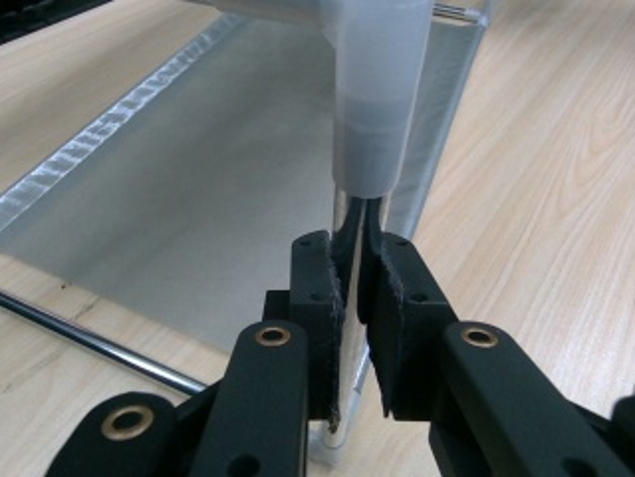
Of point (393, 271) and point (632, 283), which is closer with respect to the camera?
point (393, 271)

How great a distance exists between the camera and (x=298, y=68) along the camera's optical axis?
41.5 cm

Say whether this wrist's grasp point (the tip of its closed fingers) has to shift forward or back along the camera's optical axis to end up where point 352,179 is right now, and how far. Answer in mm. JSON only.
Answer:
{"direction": "back", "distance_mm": 30}

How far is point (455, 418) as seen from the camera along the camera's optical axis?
0.070m

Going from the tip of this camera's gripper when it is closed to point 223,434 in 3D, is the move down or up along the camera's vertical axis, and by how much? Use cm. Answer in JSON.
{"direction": "down", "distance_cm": 1.6}

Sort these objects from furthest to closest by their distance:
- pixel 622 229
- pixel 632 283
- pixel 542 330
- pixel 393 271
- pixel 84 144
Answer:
pixel 84 144, pixel 622 229, pixel 632 283, pixel 542 330, pixel 393 271

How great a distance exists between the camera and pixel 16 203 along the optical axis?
0.984ft

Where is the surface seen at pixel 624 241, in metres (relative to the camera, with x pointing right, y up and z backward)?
(0.206, -0.002, -0.290)

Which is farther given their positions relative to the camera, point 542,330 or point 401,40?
point 542,330

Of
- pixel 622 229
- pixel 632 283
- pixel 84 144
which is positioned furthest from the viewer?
pixel 84 144

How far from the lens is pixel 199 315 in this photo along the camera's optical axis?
0.249m

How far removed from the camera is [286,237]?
28.6cm

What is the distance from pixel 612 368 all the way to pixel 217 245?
0.787 ft

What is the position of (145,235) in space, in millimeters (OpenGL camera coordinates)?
(-114, 2, -285)

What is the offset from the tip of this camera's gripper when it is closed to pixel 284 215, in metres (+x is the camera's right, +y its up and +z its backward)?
(-0.031, 0.023, -0.185)

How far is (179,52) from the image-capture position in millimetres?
430

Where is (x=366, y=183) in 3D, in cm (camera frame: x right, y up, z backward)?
(0.9, 1.0, -8.3)

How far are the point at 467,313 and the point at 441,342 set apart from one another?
193 millimetres

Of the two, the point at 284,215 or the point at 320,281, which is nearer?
the point at 320,281

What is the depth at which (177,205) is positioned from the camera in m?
0.302

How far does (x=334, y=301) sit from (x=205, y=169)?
26.8cm

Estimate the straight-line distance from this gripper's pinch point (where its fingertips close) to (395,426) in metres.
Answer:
0.135

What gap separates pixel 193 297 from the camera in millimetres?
256

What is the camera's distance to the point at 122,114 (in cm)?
36.6

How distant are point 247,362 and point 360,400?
6.75 inches

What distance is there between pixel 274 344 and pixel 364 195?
0.110 feet

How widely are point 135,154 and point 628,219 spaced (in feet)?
1.198
